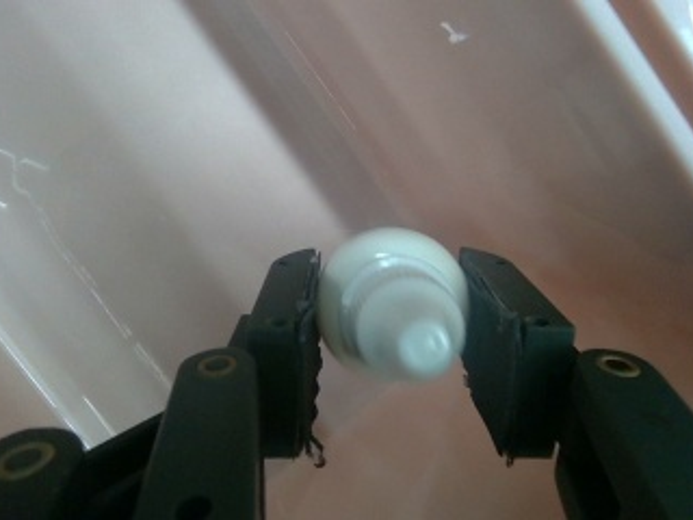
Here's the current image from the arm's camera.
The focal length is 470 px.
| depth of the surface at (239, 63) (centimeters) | 17.3 |
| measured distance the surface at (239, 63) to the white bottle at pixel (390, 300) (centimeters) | 13.2 |
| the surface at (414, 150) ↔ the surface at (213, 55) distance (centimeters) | 8.2 |
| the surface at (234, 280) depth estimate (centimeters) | 17.5 |
